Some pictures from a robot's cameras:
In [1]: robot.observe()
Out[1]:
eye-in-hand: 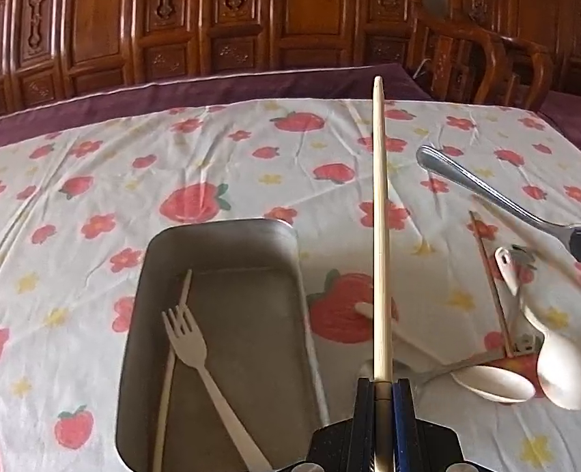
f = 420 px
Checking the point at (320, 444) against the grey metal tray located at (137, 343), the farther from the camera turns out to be the grey metal tray located at (137, 343).
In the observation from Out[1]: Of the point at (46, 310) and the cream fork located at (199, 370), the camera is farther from the point at (46, 310).
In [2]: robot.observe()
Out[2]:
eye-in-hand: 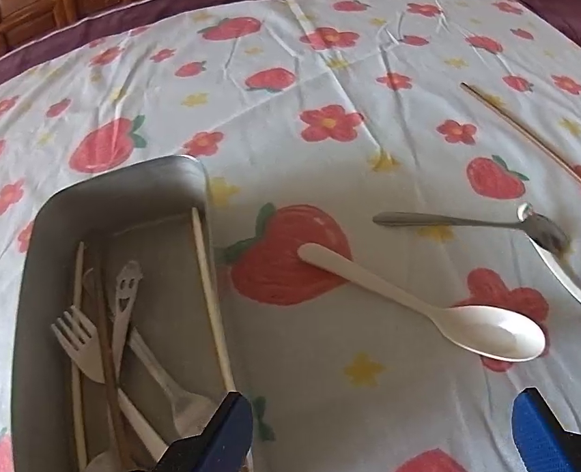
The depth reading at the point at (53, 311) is 0.232 m.
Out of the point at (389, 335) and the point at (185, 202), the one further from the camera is the point at (185, 202).
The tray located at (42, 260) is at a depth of 0.234 m.
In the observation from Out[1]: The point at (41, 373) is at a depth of 0.294 m.
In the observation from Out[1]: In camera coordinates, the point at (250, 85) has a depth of 1.126 m.
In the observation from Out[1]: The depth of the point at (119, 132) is 0.649 m.
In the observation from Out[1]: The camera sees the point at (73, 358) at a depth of 0.306 m.
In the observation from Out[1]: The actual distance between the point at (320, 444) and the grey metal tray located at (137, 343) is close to 0.209 m.
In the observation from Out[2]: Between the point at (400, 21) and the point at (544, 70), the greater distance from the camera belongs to the point at (400, 21).
